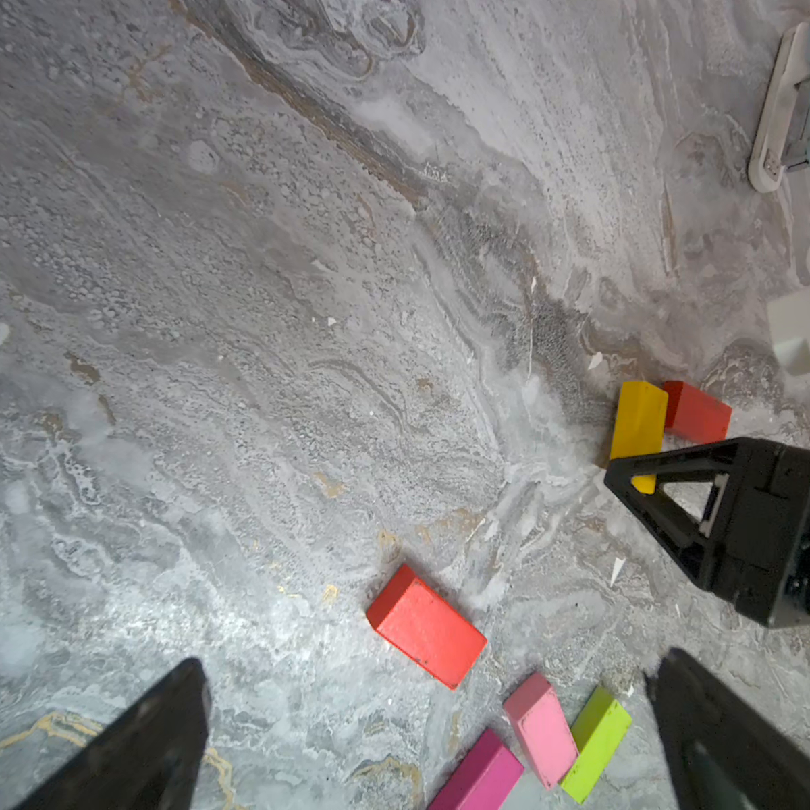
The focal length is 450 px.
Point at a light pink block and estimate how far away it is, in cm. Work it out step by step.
Location: (532, 707)
Edge pixels: (521, 741), (565, 719)
Size in the image = sqrt((565 - 521)^2 + (741 - 719)^2) = 49 px
Real size ≈ 3.0 cm
Depth = focal length * real size / size in the image = 450 * 3.0 / 49 = 27.6 cm
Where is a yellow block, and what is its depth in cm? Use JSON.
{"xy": [640, 412], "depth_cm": 27.0}
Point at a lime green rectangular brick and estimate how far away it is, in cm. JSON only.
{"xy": [604, 721], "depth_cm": 28.7}
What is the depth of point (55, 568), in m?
0.158
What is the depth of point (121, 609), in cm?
16.8
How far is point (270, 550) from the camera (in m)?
0.191
